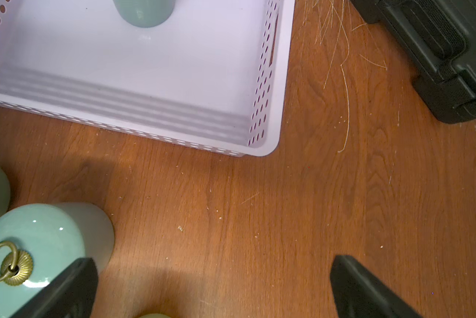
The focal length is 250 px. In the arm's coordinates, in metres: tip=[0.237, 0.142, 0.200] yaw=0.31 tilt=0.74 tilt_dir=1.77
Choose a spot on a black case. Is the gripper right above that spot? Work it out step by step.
Black case: pixel (471, 1)
Spot straight below the gripper: (198, 227)
Error right in the image ≈ 0.319 m
Error up in the image ≈ 0.248 m
Image right, in the arm's axes = (cos(yaw), sin(yaw)) = (cos(0.31), sin(0.31)) = (0.952, 0.305)
Image up, in the arm's axes = (-sin(yaw), cos(yaw)) = (-0.305, 0.952)
Move = error right * image right + error up * image up = 0.319 * (0.952, 0.305) + 0.248 * (-0.305, 0.952) = (0.228, 0.333) m
New position = tip + move = (0.237, 0.142) + (0.228, 0.333) = (0.465, 0.475) m
Length of the move = sqrt(0.228^2 + 0.333^2) = 0.404 m
Lined up (within 0.02 m)? 0.404 >= 0.02, so no
